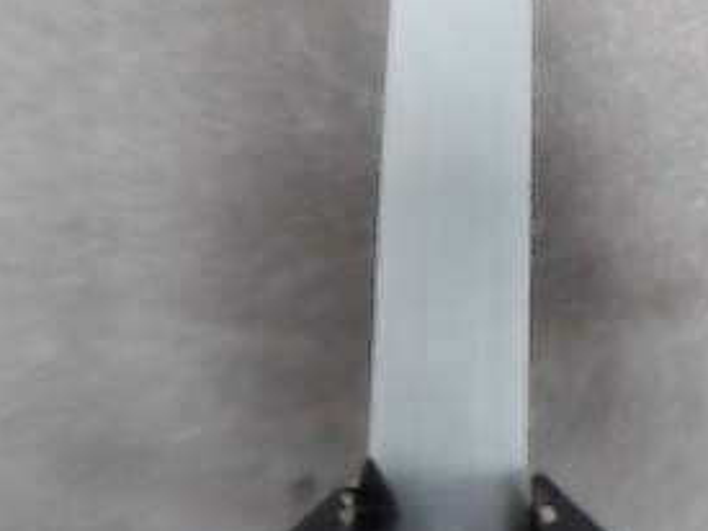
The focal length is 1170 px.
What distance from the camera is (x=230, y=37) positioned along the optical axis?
295mm

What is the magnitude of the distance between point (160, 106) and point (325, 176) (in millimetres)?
44

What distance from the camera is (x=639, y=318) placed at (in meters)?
0.268

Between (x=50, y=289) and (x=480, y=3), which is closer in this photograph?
(x=480, y=3)

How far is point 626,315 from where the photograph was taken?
26.8cm

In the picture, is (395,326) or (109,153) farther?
(109,153)

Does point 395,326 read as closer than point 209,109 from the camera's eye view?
Yes

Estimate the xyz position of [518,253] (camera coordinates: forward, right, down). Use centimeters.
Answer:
(12.3, 1.7, -0.1)

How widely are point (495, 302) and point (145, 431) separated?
0.501ft

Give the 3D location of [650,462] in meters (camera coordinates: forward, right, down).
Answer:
(0.254, 0.066, 0.044)

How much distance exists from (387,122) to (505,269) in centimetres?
2.1

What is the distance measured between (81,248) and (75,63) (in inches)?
1.94

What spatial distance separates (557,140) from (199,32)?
0.093 m

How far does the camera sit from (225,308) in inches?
10.57

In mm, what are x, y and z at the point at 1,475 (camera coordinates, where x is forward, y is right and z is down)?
(254, -74, 45)

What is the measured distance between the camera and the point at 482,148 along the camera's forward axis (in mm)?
123

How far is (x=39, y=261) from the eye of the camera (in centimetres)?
27.2

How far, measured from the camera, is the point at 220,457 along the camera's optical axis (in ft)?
0.838

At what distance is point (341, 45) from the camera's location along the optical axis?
0.965 feet

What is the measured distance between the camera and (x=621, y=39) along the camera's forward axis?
295mm

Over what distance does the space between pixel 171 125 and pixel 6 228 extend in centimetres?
4.5
